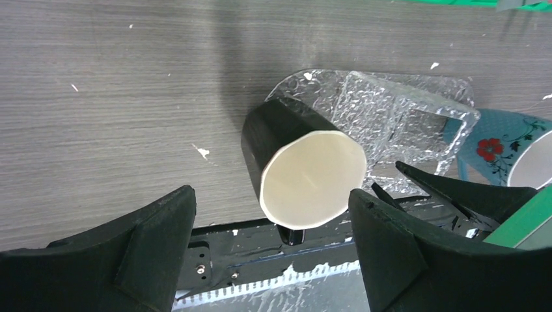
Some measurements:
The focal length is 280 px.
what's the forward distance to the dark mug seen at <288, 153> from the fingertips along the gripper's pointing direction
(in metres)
roughly 0.039m

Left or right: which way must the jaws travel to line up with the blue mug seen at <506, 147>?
right

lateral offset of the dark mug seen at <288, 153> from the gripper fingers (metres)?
0.011m to the right

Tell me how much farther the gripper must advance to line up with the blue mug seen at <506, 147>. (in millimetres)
roughly 108mm

